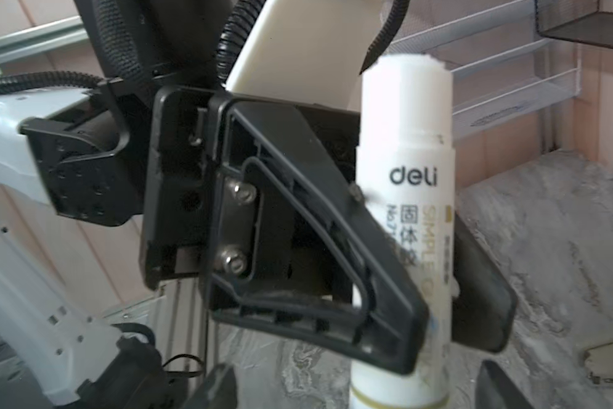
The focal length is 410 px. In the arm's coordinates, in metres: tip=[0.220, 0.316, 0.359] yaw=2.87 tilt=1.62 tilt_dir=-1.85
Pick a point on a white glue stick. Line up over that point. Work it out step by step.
White glue stick: pixel (404, 145)
Where the gripper would land: (350, 393)
Error right in the picture ≈ 0.023 m
Error up in the picture ≈ 0.021 m
Picture right, in the arm's axes = (cos(yaw), sin(yaw)) = (cos(2.87), sin(2.87)) = (-0.963, 0.268)
Picture up, in the arm's axes = (-sin(yaw), cos(yaw)) = (-0.268, -0.963)
Move = error right × picture right + error up × picture up = 0.023 × (-0.963, 0.268) + 0.021 × (-0.268, -0.963) = (-0.028, -0.014) m
Target = tip + move = (0.220, 0.316) + (-0.028, -0.014) = (0.192, 0.302) m
Distance to move = √((-0.028)² + (-0.014)²) = 0.031 m
Lined up to begin with (within 0.02 m)? 0.031 ≥ 0.02, so no
